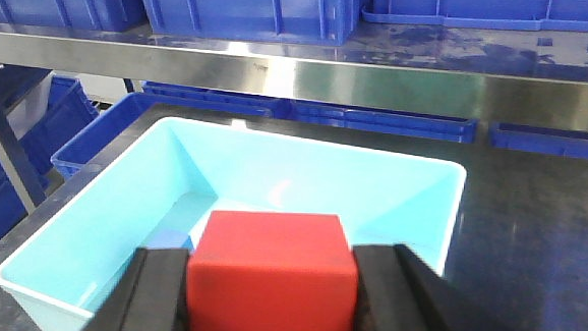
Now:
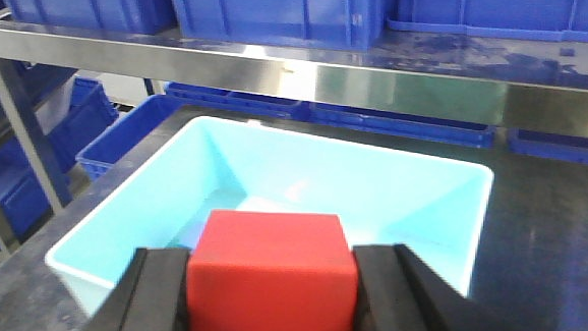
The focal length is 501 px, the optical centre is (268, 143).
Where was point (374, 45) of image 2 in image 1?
[349, 38]
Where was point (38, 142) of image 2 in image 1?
[9, 145]
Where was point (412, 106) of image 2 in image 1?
[388, 101]
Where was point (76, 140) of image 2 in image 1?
[53, 140]
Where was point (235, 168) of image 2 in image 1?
[205, 170]
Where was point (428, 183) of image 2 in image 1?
[402, 182]
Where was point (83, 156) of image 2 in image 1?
[58, 157]
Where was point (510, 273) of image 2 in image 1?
[488, 273]
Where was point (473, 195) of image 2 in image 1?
[448, 193]
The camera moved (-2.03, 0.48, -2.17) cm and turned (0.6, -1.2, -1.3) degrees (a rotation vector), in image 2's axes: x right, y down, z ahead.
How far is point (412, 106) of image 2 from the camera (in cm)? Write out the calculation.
Match in image 1: (388, 101)
Lens distortion: small
Corrected for the turn = (388, 101) rotated by (-0.6, 1.2, 1.3) degrees = (400, 109)
Disparity in x = 400 − 412 = -12 px
Pixels from centre = 400 − 268 = 132 px
Depth = (focal length × move right − pixels from centre × move ahead) / disparity = (501 × (-2.03) − 132 × (-2.17)) / (-12) = (-1017.03 − (-286.44)) / (-12) = -730.59 / (-12) = 60.9 cm
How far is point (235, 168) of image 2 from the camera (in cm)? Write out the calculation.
Match in image 1: (205, 170)
Lens distortion: small
Corrected for the turn = (205, 170) rotated by (-0.6, 1.2, 1.3) degrees = (215, 174)
Disparity in x = 215 − 235 = -20 px
Pixels from centre = 215 − 268 = -53 px
Depth = (focal length × move right − pixels from centre × move ahead) / disparity = (501 × (-2.03) − (-53) × (-2.17)) / (-20) = (-1017.03 − 115.01) / (-20) = -1132.04 / (-20) = 56.6 cm
